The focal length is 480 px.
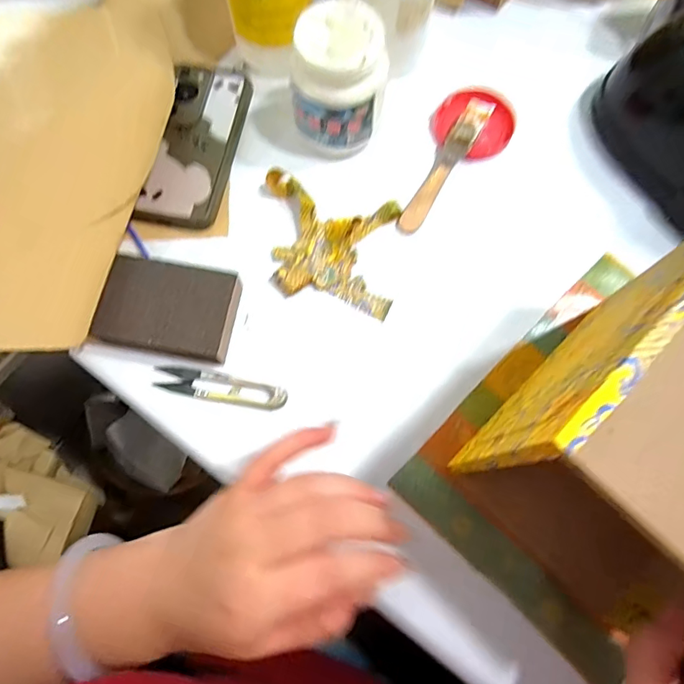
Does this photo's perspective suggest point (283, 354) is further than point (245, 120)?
No

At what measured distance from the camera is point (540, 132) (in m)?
0.449

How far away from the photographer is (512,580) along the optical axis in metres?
0.323

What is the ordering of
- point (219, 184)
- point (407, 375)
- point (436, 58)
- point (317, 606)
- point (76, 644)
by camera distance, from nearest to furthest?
point (317, 606)
point (76, 644)
point (407, 375)
point (219, 184)
point (436, 58)

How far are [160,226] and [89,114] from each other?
0.375 ft

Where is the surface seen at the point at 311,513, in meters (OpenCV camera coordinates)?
(-0.015, 0.086, 0.239)

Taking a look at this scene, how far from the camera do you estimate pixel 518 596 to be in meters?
0.320

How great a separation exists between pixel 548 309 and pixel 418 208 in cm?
13.6

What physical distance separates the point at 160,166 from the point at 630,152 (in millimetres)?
416

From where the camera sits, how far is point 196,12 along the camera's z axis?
1.439 feet

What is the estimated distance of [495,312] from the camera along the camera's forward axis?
0.390m

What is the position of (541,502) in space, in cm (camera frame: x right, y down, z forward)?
(14.3, 11.5, 34.1)

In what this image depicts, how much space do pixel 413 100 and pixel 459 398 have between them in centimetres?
28.1

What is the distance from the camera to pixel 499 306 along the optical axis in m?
0.392

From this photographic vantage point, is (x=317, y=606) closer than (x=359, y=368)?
Yes

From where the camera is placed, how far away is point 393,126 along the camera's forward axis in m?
0.441

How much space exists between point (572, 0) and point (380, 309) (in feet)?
1.307

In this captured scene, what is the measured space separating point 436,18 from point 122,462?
30.06 inches

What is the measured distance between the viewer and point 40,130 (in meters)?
0.395

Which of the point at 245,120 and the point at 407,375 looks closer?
the point at 407,375

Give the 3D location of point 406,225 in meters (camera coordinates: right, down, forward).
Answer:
(0.055, -0.099, 0.405)

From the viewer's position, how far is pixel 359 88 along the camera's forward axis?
361 mm

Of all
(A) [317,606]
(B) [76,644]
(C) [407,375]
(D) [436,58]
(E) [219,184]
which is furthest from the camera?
(D) [436,58]
